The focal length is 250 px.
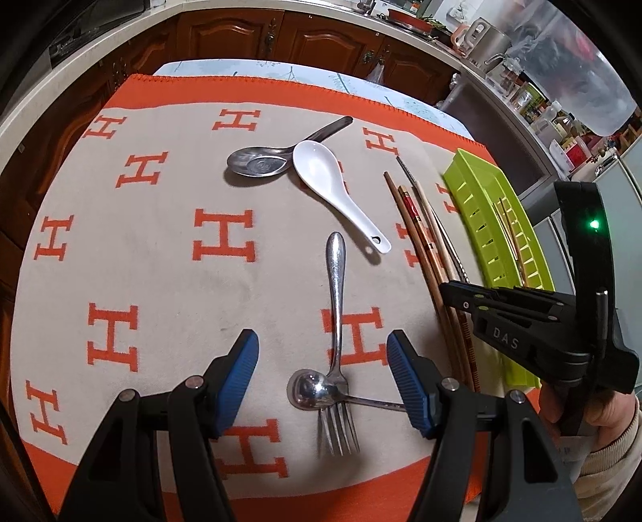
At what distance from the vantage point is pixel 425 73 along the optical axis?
69.6 centimetres

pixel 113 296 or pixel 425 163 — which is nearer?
pixel 113 296

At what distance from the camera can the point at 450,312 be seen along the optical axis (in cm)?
19.6

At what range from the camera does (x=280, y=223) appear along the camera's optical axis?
0.609 ft

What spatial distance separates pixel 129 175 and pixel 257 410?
0.727 ft

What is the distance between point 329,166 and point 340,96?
19.2 centimetres

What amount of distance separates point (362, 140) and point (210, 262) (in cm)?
22.0

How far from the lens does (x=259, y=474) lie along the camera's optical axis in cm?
11.3

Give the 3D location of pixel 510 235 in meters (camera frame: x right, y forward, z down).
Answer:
(0.277, 0.276, -0.052)

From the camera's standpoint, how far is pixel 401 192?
0.238 m

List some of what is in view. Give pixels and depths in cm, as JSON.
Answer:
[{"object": "cloth", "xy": [160, 261], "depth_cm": 14.7}, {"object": "fork", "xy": [338, 321], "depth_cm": 16.7}]

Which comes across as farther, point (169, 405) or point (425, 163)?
point (425, 163)

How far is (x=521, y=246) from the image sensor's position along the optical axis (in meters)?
0.263

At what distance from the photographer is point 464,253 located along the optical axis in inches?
9.35

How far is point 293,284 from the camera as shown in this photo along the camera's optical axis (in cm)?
17.0

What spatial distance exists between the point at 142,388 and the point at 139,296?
0.200ft

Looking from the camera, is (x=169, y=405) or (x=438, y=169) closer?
(x=169, y=405)

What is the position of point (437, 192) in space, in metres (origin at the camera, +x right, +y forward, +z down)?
(0.143, 0.264, -0.096)
